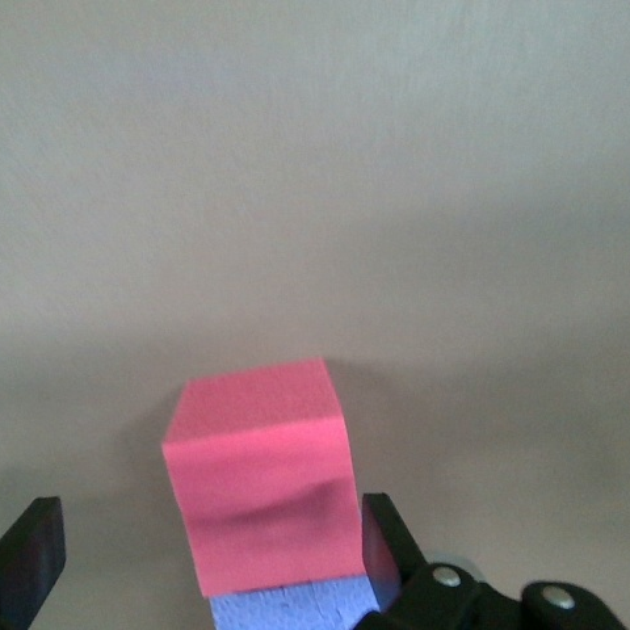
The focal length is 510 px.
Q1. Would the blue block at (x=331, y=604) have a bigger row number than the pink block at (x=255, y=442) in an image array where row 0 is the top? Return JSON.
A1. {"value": "yes"}

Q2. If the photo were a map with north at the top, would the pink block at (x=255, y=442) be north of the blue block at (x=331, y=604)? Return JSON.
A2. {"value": "yes"}

